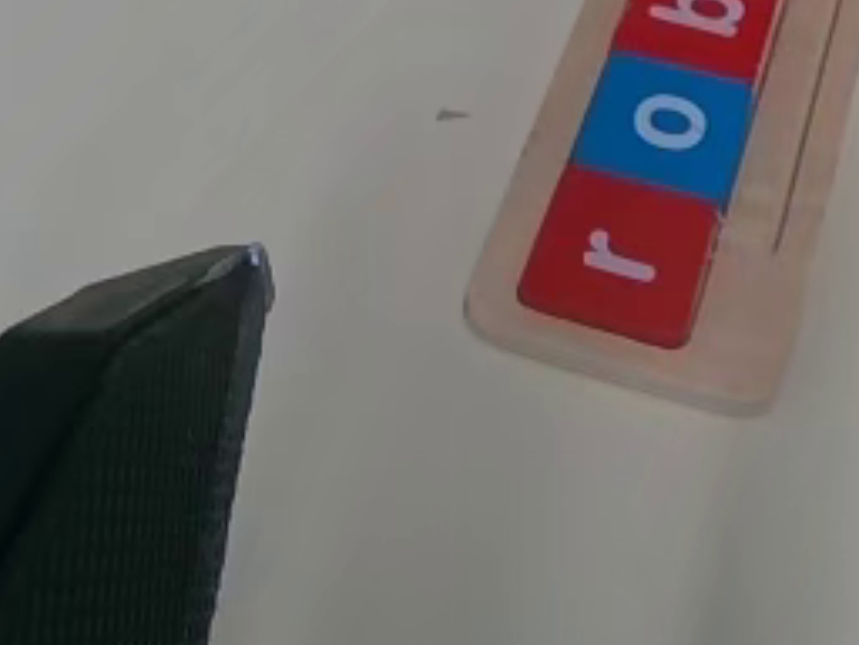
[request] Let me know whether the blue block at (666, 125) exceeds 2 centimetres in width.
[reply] yes
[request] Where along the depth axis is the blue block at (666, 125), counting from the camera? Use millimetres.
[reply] roughly 283 millimetres
